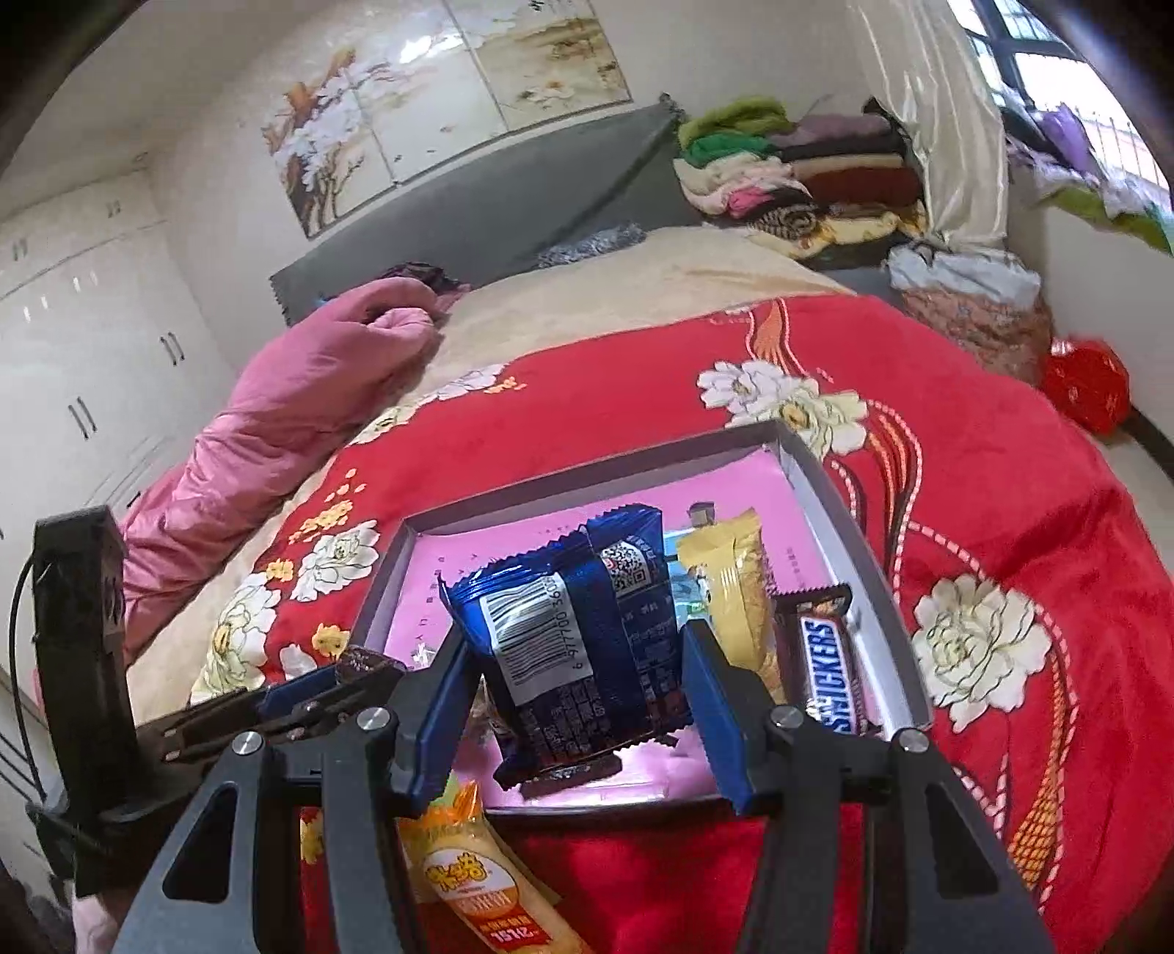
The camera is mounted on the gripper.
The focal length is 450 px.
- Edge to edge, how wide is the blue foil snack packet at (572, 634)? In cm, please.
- 5.0 centimeters
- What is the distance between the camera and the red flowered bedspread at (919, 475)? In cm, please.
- 22.2 centimeters
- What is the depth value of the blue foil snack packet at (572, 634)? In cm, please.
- 10.5 centimeters
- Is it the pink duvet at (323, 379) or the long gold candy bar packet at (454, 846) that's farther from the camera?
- The pink duvet
